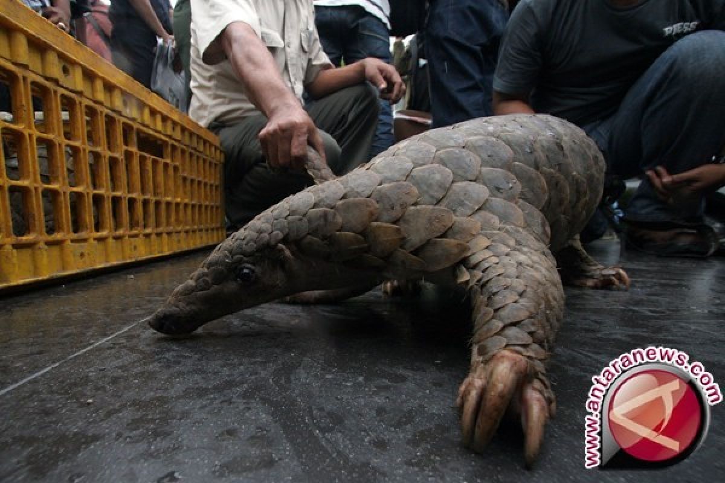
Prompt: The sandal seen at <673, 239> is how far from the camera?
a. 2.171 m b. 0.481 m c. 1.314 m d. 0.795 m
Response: c

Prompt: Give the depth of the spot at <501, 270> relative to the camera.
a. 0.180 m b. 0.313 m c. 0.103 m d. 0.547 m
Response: d

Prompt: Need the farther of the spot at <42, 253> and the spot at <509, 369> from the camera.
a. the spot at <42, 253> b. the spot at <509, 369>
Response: a

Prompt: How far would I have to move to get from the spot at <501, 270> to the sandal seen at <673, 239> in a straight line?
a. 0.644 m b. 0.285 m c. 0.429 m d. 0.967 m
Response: d

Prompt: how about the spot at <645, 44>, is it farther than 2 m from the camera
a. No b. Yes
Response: a

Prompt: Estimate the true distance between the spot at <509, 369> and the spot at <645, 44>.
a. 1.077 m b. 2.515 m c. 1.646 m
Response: a

